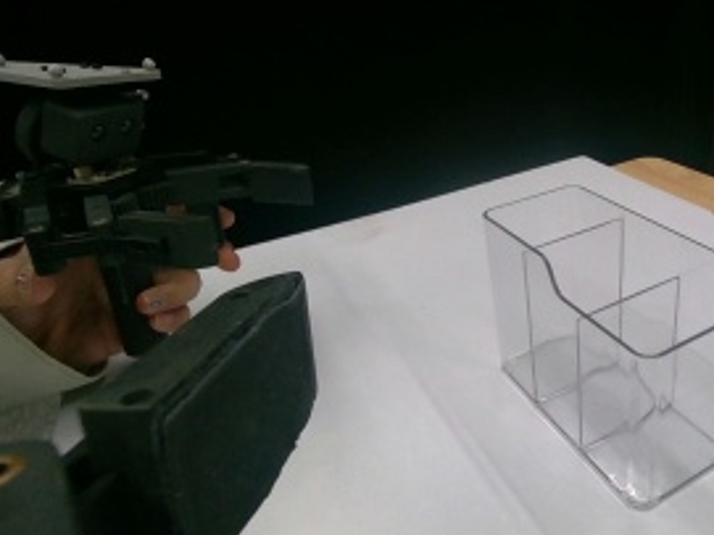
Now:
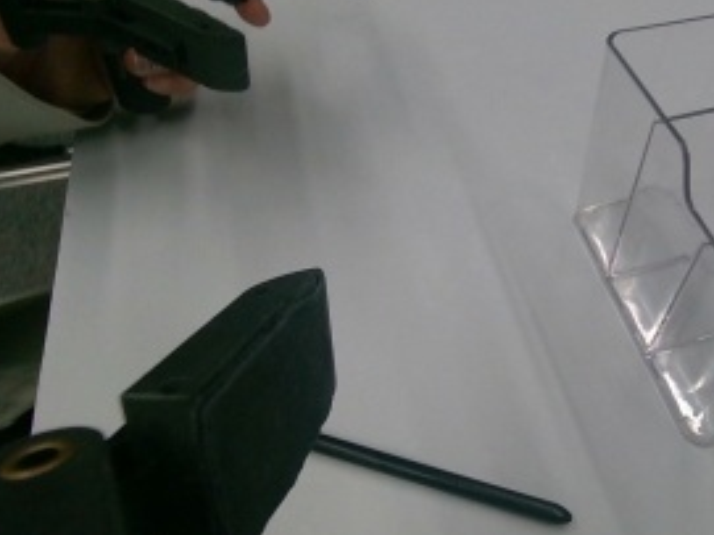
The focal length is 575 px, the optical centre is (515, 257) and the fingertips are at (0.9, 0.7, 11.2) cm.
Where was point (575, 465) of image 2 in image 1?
out of view
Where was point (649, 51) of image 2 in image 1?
[516, 216]
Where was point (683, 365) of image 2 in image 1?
[613, 450]
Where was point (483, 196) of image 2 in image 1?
[424, 369]
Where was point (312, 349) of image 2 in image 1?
[290, 356]
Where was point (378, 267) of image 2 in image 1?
[341, 436]
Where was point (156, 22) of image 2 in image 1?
[146, 229]
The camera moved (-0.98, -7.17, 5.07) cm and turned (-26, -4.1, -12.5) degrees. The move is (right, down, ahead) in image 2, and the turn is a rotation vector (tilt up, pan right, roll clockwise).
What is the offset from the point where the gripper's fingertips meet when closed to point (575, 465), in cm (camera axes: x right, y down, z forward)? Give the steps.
Match in image 1: out of view, so can't triangulate
Depth by eye ≈ 22.0 cm
Right of the camera = (x - centre x) × depth / focal length = (575 - 515) × 22.0 / 575 = 2.3 cm
Down from the camera = (y - centre y) × depth / focal length = (465 - 257) × 22.0 / 575 = 8.0 cm
Offset = (right, down, depth) - fingertips = (2.3, 8.0, 22.0) - (0.9, 0.7, 11.2) = (1.4, 7.3, 10.8) cm
If I closed now, would that point be between the fingertips? no
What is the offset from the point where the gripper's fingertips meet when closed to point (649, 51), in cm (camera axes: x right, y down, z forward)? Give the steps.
Match in image 1: (516, 216)
Lens distortion: small
With the camera's turn undone = (516, 216) rotated by (26, 4.1, 12.5) degrees = (603, -68)
Disparity in y = -68 - 51 = -119 px
Pixels from centre = -68 - 257 = -325 px
Depth = (focal length × move down - pixels from centre × move ahead) / disparity = (575 × (-7.17) - (-325) × 5.07) / (-119) = (-4122.75 - (-1647.75)) / (-119) = -2475 / (-119) = 20.8 cm
Right of the camera = (x - centre x) × depth / focal length = (649 - 515) × 20.8 / 575 = 4.8 cm
Down from the camera = (y - centre y) × depth / focal length = (51 - 257) × 20.8 / 575 = -7.5 cm
Offset = (right, down, depth) - fingertips = (4.8, -7.5, 20.8) - (0.9, 0.7, 11.2) = (3.9, -8.2, 9.6) cm
If I closed now, would that point be between the fingertips? no
